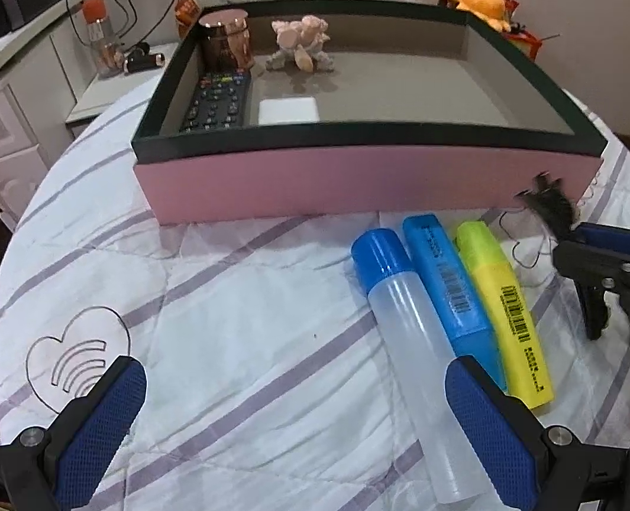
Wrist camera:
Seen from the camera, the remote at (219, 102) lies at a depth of 24 centimetres.
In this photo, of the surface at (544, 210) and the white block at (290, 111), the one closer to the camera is the surface at (544, 210).
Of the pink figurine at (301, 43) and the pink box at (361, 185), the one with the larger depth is the pink figurine.
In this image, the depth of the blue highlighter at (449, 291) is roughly 16 centimetres.
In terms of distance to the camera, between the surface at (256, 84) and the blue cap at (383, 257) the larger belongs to the surface at (256, 84).
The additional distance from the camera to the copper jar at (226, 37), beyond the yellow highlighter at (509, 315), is 11 centimetres.
